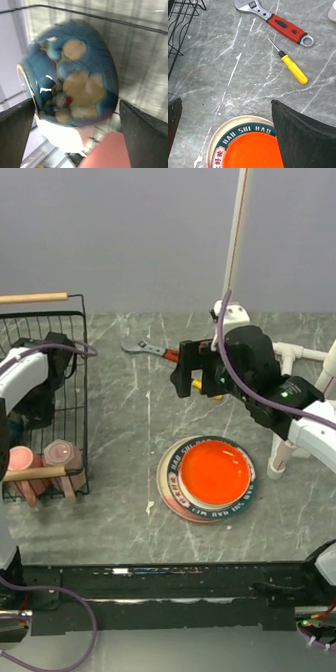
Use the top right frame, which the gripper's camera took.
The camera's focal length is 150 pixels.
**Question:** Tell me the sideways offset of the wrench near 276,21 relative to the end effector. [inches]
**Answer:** 4.9 inches right

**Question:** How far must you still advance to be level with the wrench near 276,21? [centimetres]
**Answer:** ~30.1 centimetres

